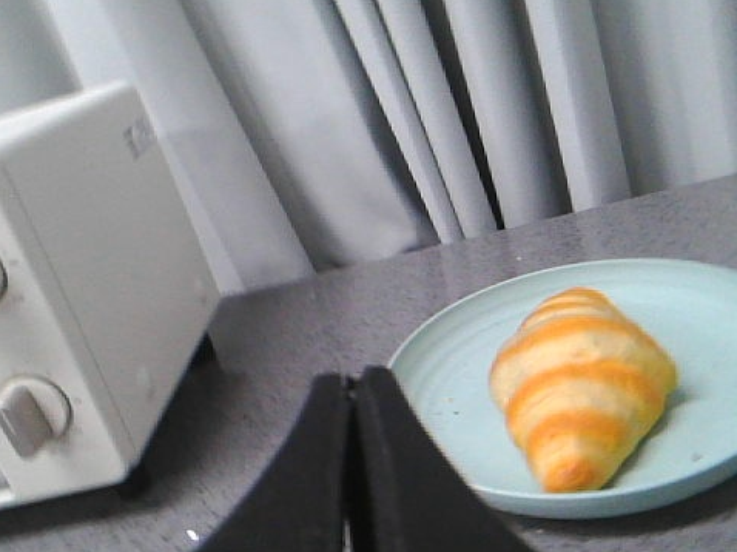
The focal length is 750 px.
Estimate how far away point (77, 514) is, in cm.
41.6
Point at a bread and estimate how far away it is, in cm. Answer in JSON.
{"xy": [582, 383], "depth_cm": 32.4}
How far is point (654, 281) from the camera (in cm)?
43.1
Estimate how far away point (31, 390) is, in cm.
36.4
